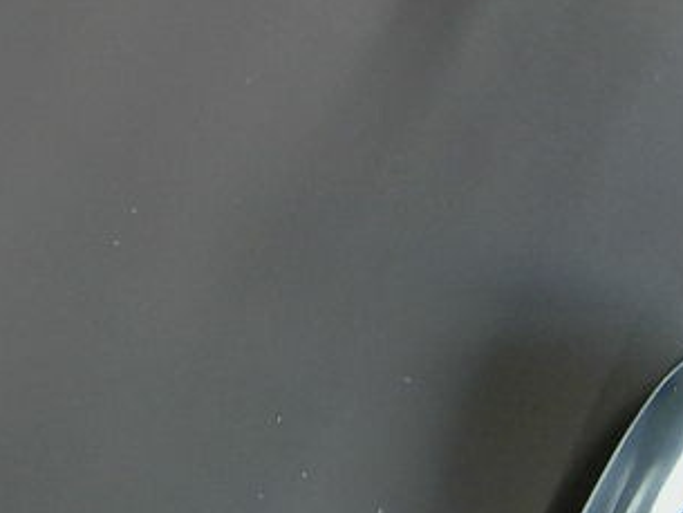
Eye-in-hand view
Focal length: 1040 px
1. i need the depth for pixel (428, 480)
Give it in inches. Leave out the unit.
13.4
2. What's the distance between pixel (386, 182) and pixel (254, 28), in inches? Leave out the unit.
2.8
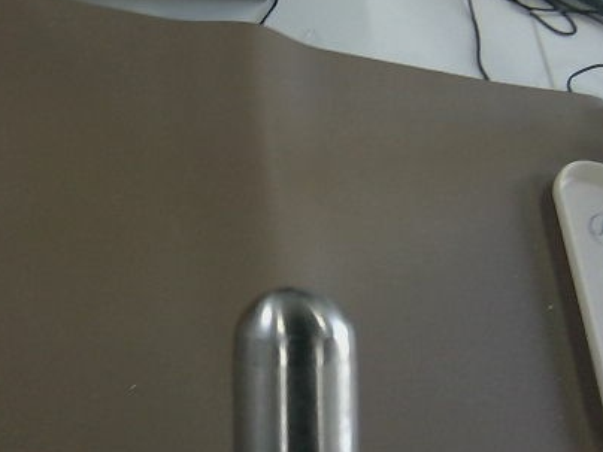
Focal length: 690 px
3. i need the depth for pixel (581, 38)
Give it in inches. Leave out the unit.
28.4
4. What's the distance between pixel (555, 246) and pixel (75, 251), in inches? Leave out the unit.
11.4
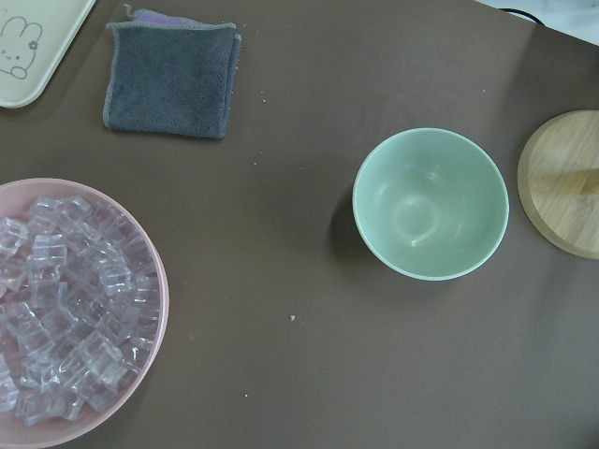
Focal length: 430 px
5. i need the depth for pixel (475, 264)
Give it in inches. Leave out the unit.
14.3
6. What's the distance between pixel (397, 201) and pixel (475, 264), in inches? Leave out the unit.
3.8
